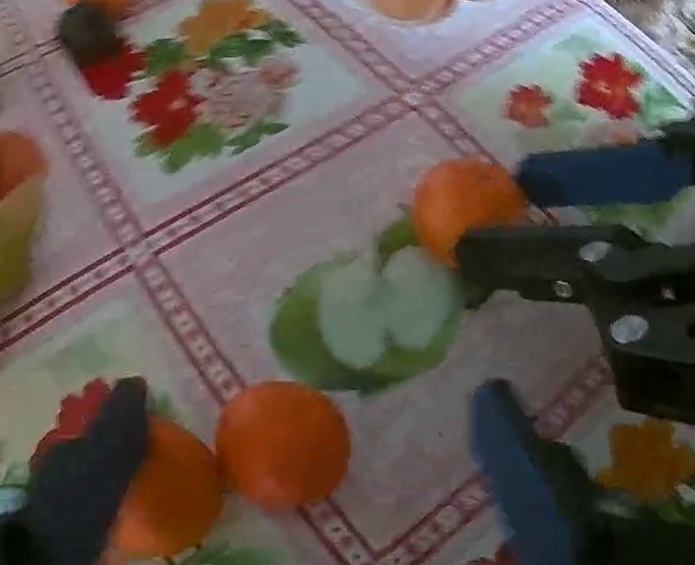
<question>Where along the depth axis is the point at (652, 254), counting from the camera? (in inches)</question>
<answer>About 4.2 in from the camera.</answer>
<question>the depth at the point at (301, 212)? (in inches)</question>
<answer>Its depth is about 7.4 in.</answer>
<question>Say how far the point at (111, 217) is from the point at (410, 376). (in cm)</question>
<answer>They're about 11.0 cm apart.</answer>
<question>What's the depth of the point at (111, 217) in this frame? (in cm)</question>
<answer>The point at (111, 217) sits about 17.8 cm away.</answer>
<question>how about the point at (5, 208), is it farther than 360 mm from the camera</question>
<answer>No.</answer>
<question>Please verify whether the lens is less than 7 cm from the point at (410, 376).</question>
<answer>No.</answer>
